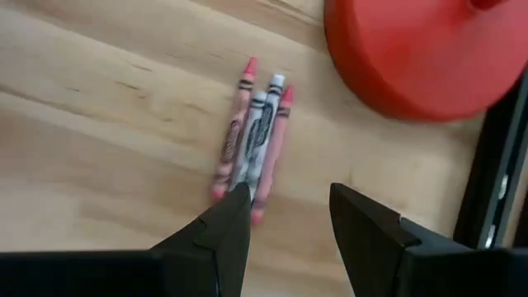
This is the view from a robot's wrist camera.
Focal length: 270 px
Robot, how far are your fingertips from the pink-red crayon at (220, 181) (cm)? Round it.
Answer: About 8 centimeters from the pink-red crayon at (220, 181).
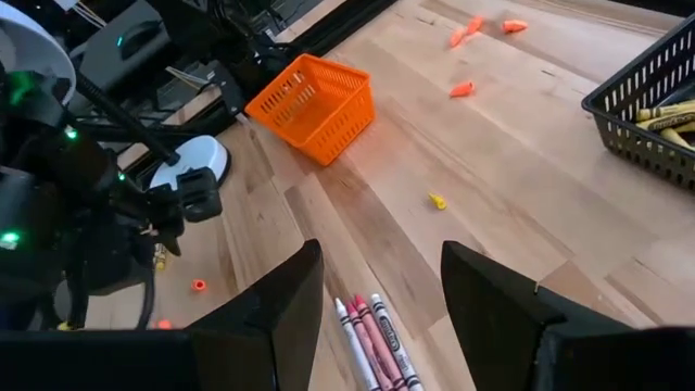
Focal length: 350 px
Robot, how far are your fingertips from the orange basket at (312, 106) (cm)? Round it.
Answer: About 42 centimeters from the orange basket at (312, 106).
